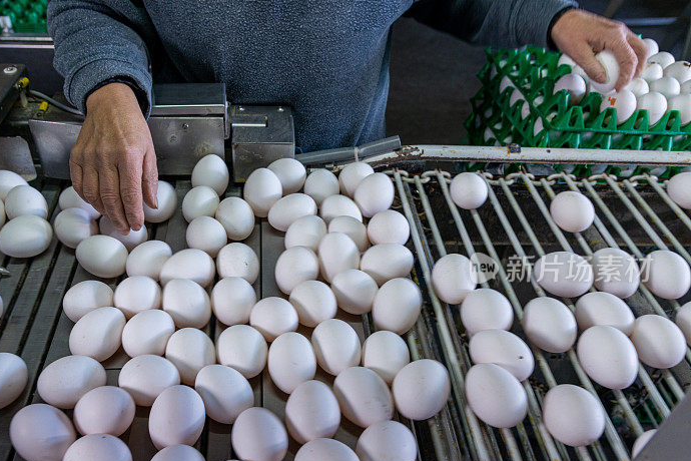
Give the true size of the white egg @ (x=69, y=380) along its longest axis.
I'd guess 2.2 in.
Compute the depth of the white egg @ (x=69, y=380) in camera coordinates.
Depth: 22.5 in.
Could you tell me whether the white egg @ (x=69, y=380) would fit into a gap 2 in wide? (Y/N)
Y
